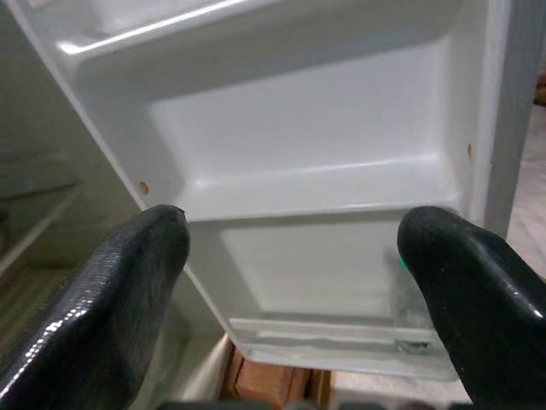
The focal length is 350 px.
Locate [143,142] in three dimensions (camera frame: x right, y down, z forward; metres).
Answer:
(-0.160, -0.075, 0.422)

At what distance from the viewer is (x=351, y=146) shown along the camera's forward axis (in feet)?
1.289

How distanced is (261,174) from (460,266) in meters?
0.383

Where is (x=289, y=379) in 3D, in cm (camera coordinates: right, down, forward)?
(3.0, 36.8, 73.0)

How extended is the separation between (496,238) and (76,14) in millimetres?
404

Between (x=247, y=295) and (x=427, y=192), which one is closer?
(x=427, y=192)

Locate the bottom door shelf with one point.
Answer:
(340, 342)

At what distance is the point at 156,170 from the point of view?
0.442 metres

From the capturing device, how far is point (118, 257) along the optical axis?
2.61 inches

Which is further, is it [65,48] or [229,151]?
[229,151]

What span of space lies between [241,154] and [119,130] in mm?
144

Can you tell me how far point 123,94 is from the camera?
1.275 ft

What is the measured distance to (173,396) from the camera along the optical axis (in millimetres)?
631

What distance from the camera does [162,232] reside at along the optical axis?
0.276 feet

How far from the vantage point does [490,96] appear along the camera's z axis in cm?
25.3

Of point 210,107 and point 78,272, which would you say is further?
point 210,107

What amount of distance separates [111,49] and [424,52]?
0.297 m

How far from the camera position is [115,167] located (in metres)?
0.382
